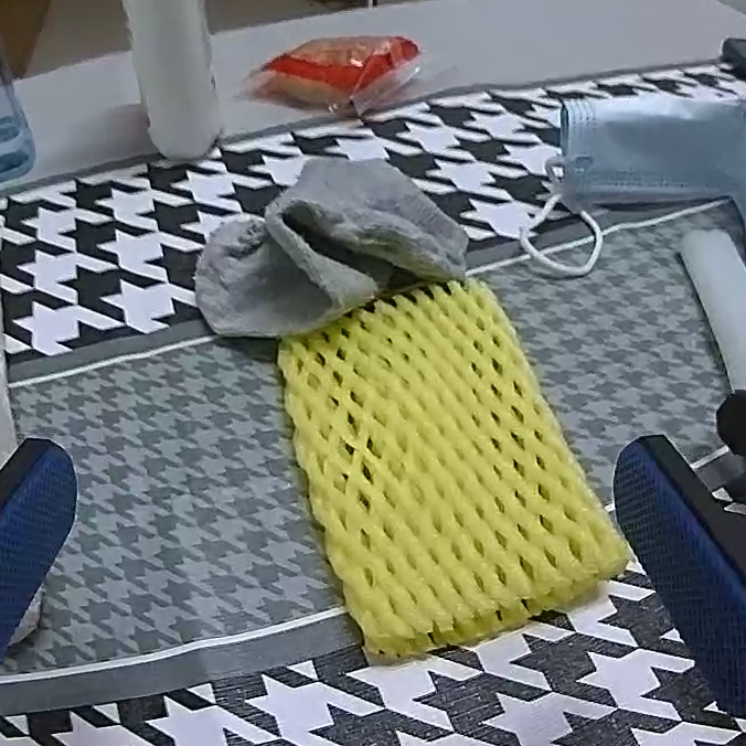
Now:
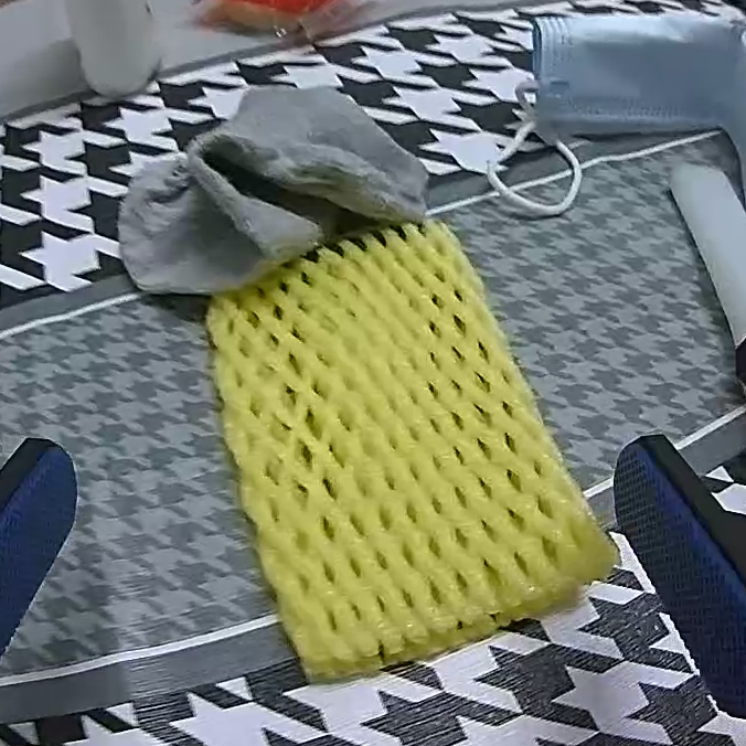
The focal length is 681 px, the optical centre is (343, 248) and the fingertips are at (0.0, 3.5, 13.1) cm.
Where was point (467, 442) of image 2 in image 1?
[504, 462]
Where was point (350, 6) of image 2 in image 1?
[395, 84]
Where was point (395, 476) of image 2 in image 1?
[445, 489]
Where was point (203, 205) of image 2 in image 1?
[275, 261]
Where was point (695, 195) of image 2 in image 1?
[702, 258]
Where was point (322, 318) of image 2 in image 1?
[380, 359]
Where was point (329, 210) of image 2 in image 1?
[385, 268]
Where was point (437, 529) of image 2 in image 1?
[480, 531]
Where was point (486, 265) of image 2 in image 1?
[519, 318]
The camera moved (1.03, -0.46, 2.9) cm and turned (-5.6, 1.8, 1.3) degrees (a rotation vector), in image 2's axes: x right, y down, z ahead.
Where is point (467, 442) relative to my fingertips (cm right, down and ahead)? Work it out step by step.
In image 1: (504, 462)
Lens distortion: too large to triangulate
Depth by eye ≈ 14.2 cm
Right of the camera ≈ 2.7 cm
Down from the camera ≈ 4.2 cm
Offset = (right, down, depth) - fingertips = (2.7, 4.2, 14.2) - (0.0, 3.5, 13.1) = (2.7, 0.7, 1.1) cm
Between the fingers? maybe
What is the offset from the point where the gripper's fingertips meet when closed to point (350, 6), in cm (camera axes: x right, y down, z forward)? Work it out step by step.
In image 1: (395, 84)
Lens distortion: small
With the camera's turn undone = (395, 84) rotated by (5.6, -1.8, -1.3) degrees = (370, 11)
Shift in x = 370 - 350 = 20 px
Pixels from centre = 370 - 343 = 27 px
Depth = (focal length × move right - pixels from centre × move ahead) / shift = (681 × 1.03 - 27 × 2.9) / 20 = (701.43 - 78.3) / 20 = 623.13 / 20 = 31.2 cm
Right of the camera ≈ 0.3 cm
Down from the camera ≈ -11.6 cm
Offset = (right, down, depth) - fingertips = (0.3, -11.6, 31.2) - (0.0, 3.5, 13.1) = (0.3, -15.1, 18.1) cm
Between the fingers? no
